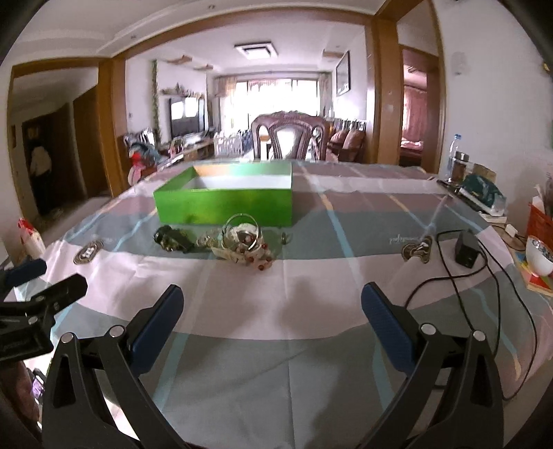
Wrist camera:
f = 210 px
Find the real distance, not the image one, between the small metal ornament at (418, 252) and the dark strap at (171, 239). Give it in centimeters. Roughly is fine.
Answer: ~40 cm.
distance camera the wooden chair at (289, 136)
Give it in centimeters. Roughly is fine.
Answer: ~114 cm.
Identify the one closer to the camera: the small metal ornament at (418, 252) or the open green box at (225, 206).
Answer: The small metal ornament.
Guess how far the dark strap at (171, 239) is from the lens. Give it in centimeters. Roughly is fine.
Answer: ~32 cm.
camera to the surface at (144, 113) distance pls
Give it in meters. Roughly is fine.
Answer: ~2.98 m.
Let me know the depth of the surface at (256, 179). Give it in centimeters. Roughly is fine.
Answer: ~55 cm.
